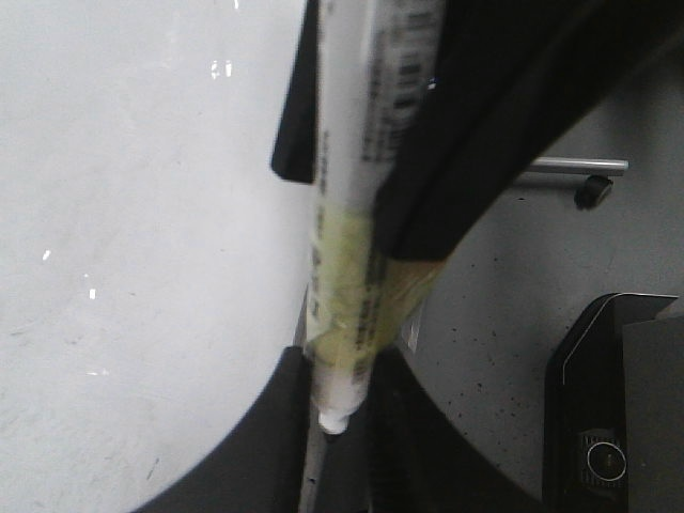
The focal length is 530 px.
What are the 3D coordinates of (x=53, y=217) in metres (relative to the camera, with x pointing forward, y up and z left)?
(0.162, 0.005, 0.088)

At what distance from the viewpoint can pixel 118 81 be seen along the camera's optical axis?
179 mm

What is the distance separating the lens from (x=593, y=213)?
105.1 cm

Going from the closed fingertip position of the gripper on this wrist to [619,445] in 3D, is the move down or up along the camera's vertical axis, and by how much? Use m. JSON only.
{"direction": "down", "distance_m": 0.254}

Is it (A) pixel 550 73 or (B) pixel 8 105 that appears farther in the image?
(B) pixel 8 105

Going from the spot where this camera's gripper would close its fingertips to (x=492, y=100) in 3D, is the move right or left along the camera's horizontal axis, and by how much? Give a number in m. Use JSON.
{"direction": "right", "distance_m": 0.018}

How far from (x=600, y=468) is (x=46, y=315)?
0.78 metres

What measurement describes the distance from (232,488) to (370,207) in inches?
1.66

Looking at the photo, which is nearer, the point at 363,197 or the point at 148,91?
the point at 363,197

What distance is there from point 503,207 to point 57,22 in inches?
40.01

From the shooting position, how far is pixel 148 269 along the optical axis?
17.3 cm

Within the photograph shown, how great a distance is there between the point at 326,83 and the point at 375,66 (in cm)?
1.2

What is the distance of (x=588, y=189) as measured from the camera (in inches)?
41.74

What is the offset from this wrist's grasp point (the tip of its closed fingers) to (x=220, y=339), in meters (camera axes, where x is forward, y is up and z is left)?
(0.065, -0.003, 0.041)

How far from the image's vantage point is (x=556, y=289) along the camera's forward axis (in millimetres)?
1004

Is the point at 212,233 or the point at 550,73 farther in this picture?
the point at 212,233

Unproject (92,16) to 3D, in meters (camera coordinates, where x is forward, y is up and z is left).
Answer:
(0.178, 0.073, 0.084)

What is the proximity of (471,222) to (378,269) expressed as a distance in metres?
0.02

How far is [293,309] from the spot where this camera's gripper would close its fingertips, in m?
0.08

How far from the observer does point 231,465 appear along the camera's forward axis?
0.07m

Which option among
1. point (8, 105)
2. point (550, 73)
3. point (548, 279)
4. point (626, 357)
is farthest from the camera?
point (548, 279)

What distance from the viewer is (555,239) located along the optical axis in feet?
3.44

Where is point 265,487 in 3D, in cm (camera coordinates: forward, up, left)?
(6.4, -3.1, 0.9)

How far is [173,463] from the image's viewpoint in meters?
0.17

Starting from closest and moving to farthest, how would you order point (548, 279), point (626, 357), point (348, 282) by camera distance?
1. point (348, 282)
2. point (626, 357)
3. point (548, 279)

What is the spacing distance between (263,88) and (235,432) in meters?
0.16

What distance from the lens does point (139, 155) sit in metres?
0.18
